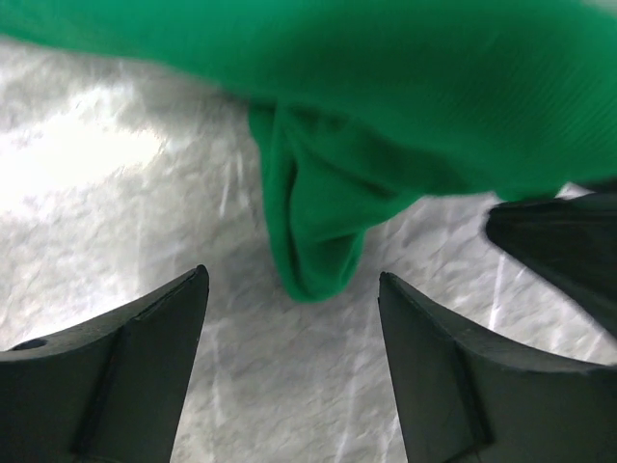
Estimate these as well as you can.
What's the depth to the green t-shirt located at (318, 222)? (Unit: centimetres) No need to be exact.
15 centimetres
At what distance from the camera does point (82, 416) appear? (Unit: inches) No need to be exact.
3 inches
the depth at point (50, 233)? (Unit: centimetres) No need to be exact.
15 centimetres
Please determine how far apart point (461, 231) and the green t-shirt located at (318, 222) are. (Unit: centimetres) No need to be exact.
10 centimetres
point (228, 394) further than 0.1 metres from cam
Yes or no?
Yes
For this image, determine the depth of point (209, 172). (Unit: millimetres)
166 millimetres
